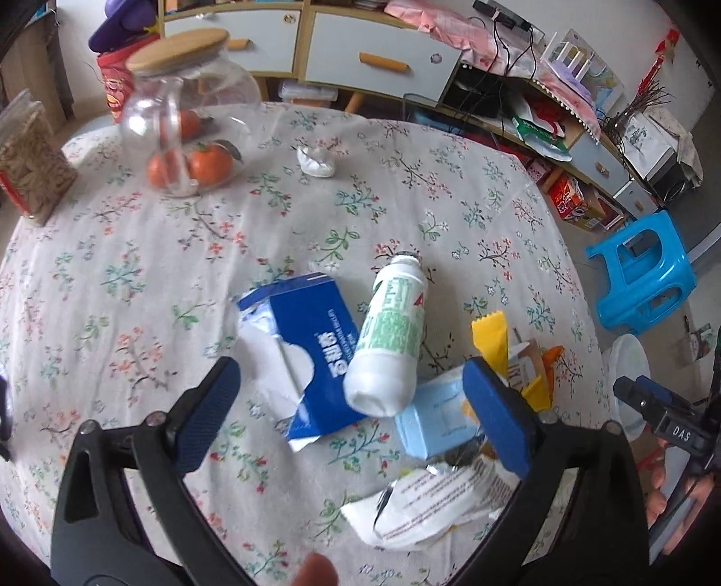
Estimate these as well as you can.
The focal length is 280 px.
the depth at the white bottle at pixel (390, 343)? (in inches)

Around 5.5 inches.

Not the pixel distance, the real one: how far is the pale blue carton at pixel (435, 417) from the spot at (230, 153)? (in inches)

Around 10.0 inches.

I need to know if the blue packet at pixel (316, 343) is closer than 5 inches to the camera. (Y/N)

N.

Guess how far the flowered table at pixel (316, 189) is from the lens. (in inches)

Around 9.3 inches.

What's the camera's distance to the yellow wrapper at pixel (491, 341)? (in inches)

Around 5.2 inches.

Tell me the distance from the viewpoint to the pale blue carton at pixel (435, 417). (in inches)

Around 5.6 inches.

